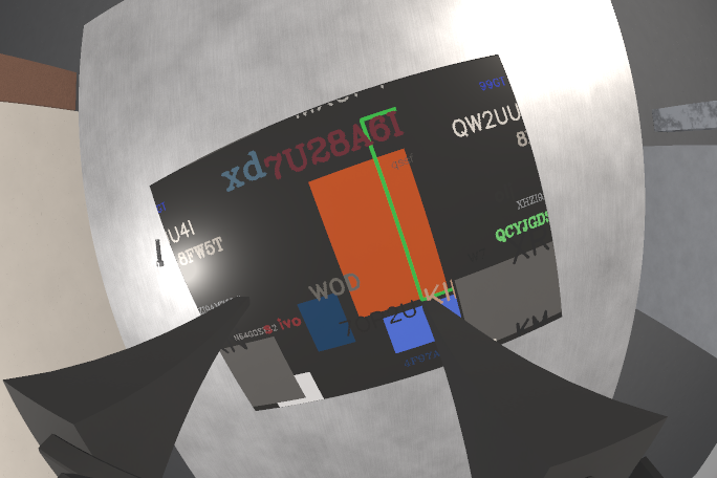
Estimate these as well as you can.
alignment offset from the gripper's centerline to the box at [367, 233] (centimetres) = 1.4 to the right / 2.4 up
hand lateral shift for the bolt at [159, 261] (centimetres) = 15.1 to the left
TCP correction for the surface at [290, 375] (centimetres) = 3.1 to the left / 6.4 down
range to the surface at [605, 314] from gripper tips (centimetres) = 26.4
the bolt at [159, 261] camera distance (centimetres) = 22.1
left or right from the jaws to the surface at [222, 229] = left
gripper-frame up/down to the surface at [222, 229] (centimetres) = 2.5 up
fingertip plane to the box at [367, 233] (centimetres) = 3.2
